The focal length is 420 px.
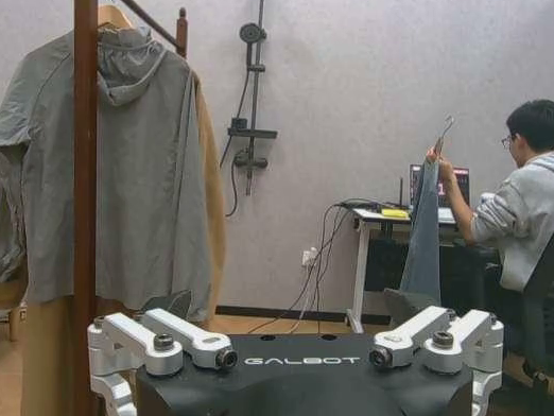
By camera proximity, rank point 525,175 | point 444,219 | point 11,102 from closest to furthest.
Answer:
point 11,102, point 525,175, point 444,219

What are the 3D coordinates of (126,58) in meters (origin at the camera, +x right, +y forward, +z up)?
(-0.355, 0.973, 0.353)

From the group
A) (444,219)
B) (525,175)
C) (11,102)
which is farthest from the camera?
(444,219)

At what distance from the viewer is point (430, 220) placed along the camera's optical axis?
1533mm

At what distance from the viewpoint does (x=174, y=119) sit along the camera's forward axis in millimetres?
1017

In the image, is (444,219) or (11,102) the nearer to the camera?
(11,102)

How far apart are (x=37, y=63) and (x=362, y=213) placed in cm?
152.5

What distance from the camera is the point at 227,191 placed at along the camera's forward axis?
2.467m

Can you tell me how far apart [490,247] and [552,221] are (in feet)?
0.722

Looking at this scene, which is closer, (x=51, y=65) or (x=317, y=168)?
(x=51, y=65)

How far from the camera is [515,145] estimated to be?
5.333 ft

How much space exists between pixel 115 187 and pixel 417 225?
1.058m

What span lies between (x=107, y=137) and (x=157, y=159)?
0.450 feet

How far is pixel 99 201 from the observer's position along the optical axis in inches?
41.33

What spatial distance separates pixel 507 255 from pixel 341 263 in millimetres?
1112

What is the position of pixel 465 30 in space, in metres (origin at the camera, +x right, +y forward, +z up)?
(1.088, 2.414, 1.028)

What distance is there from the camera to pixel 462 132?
8.175 feet

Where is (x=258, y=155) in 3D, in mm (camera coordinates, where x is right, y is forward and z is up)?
(-110, 2472, 310)

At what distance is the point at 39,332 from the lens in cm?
108.5

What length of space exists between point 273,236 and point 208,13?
134.5cm

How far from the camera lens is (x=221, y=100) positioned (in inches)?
95.36

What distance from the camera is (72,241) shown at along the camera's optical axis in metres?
1.061

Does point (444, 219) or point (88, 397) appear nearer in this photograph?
point (88, 397)
